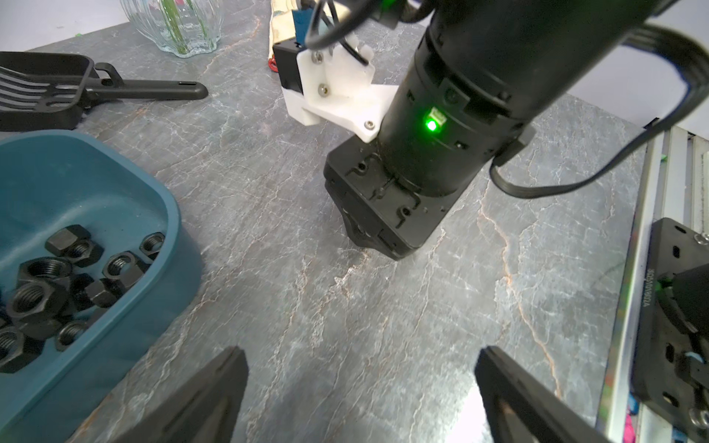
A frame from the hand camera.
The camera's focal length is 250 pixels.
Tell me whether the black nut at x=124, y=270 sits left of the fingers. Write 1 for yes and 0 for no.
1
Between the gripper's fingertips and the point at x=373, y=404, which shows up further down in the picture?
The point at x=373, y=404.
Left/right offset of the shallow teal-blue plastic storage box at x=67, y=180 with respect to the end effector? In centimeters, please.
23.2 cm left.
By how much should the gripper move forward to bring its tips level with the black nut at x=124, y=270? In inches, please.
3.6 in.
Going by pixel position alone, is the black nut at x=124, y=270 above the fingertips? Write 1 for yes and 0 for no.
1.
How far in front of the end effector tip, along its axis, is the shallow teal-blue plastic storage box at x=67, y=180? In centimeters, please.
12.8 cm.
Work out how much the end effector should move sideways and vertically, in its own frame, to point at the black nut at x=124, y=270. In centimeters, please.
17.8 cm left / 3.1 cm down.
